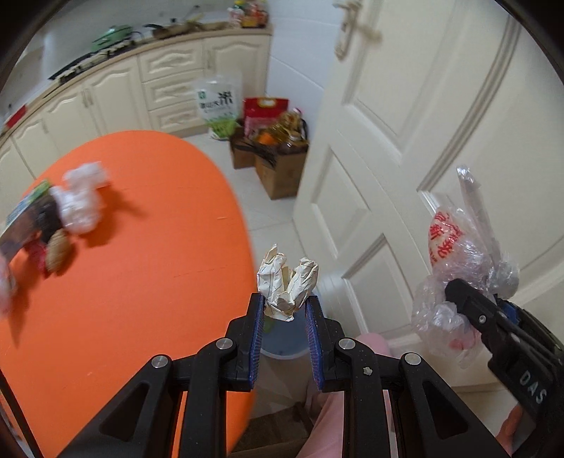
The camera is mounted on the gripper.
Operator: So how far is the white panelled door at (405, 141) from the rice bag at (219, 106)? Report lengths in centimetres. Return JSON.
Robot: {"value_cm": 120}
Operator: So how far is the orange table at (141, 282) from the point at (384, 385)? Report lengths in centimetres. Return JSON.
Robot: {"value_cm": 19}
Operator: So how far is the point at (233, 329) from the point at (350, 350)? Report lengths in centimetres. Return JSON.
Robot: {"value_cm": 5}
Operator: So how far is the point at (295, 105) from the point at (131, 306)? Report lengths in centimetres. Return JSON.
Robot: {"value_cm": 109}
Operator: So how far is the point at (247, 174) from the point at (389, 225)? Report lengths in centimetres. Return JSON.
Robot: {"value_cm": 94}
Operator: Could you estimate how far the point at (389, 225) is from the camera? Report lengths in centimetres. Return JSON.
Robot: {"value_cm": 42}
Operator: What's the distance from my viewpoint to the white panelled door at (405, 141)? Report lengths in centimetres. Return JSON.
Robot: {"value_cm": 32}
